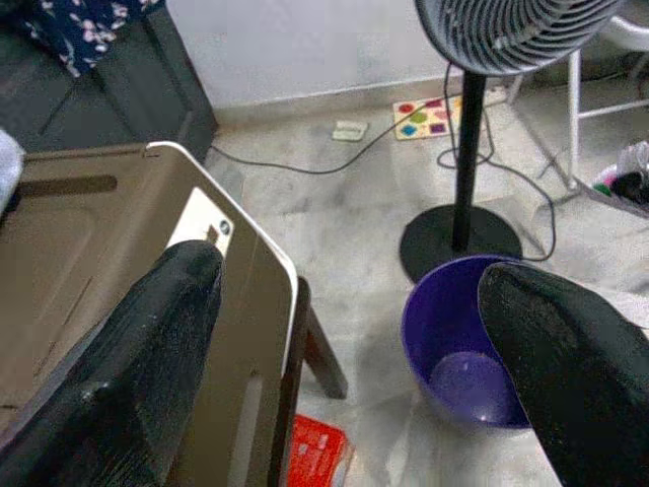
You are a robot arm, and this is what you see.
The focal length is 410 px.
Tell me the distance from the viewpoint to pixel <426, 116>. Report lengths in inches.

52.6 in

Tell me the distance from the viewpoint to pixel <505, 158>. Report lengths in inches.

46.2 in

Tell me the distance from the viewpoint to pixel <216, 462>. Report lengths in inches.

11.3 in

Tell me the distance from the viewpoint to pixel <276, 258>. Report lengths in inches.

16.4 in

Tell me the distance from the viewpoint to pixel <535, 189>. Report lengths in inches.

42.9 in

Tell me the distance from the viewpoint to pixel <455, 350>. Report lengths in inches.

33.5 in

